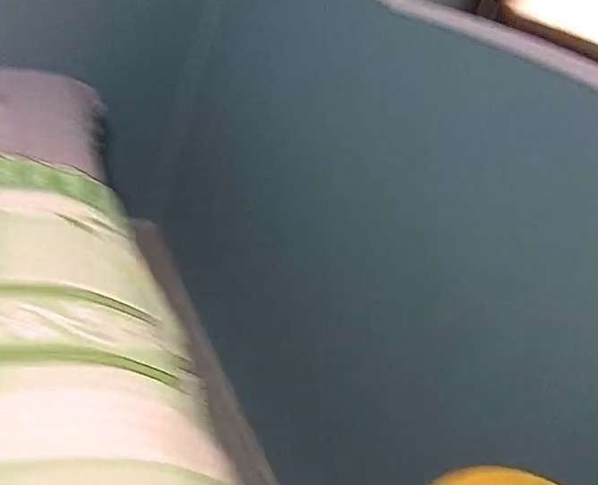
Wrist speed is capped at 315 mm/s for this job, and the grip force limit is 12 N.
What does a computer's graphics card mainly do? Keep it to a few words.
Renders images for display
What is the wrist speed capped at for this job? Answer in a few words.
315 mm/s
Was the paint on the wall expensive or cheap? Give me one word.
Unknown
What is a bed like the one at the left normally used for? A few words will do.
Sleeping or resting
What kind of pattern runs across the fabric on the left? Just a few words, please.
Green and pale stripes
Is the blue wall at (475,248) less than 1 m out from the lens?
Yes
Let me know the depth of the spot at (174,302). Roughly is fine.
Maybe 1.43 m.
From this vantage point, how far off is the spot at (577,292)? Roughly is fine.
The spot at (577,292) sits about 0.51 m away.
